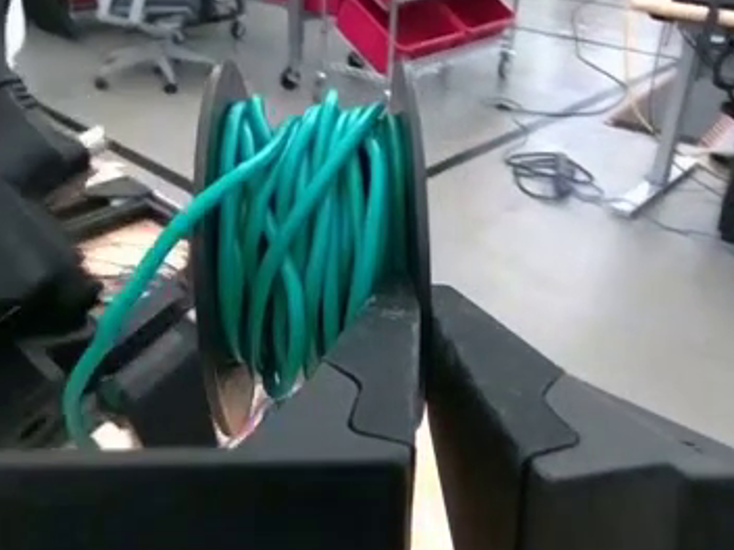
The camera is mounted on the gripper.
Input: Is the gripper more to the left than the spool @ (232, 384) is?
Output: No.
